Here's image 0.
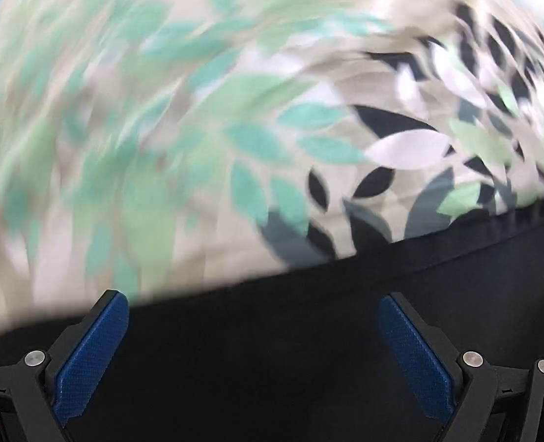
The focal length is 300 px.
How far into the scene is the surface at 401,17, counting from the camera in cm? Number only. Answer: 17.5
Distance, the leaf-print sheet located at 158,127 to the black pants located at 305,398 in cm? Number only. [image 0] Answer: 15.6
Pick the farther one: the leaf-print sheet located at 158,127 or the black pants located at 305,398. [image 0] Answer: leaf-print sheet
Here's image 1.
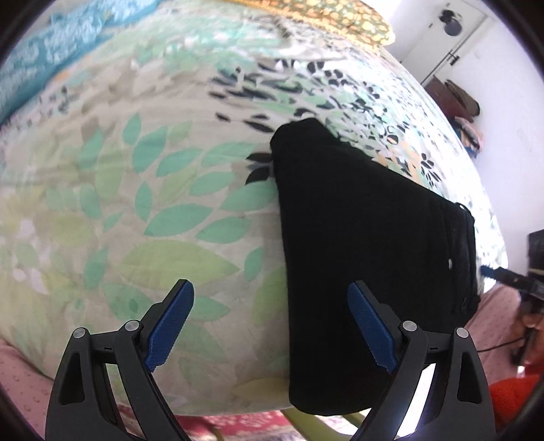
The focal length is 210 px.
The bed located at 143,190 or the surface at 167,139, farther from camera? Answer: surface at 167,139
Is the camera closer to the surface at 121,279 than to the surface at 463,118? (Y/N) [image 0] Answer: Y
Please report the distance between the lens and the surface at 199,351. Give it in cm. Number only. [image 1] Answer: 12.4
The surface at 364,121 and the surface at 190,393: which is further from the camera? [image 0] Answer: surface at 364,121
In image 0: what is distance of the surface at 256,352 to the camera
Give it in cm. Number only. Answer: 12.5
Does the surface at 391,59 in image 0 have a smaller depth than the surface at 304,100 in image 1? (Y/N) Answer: Y
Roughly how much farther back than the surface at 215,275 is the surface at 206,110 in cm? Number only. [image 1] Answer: 7.5
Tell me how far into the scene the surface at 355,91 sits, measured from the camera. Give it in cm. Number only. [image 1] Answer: 38.3
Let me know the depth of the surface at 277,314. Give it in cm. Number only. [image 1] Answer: 15.3
